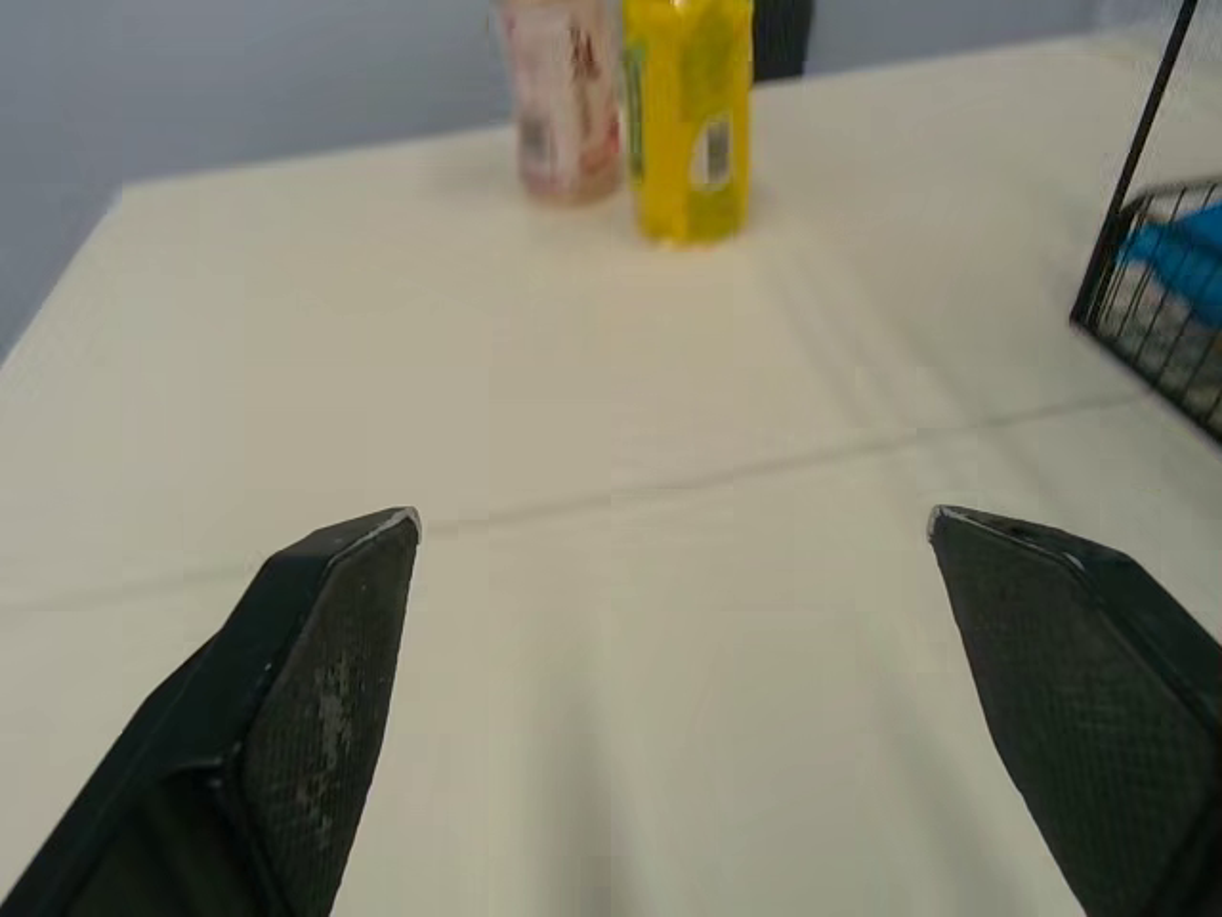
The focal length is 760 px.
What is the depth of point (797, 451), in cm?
29.0
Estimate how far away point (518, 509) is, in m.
0.281
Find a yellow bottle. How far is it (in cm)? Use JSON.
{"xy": [684, 46], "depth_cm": 33.1}
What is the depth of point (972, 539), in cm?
9.1
